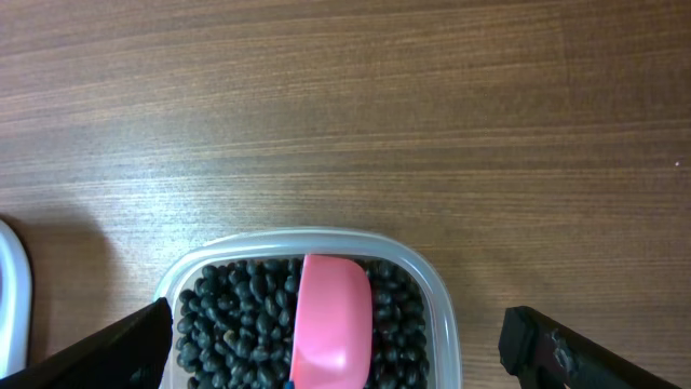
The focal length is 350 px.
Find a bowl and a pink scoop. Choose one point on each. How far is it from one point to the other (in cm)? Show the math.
Bowl: pixel (286, 242), depth ≈ 18.1 cm
Pink scoop: pixel (332, 341), depth ≈ 15.3 cm
Offset in the image plane ≈ 4.6 cm
Depth offset = 18.1 - 15.3 = 2.8 cm
Straight-line distance = sqrt(offset in the image plane^2 + depth offset^2) = sqrt(4.6^2 + 2.8^2) = 5.4 cm
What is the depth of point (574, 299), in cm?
21.1
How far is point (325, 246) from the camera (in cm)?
17.7
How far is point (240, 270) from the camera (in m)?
0.198
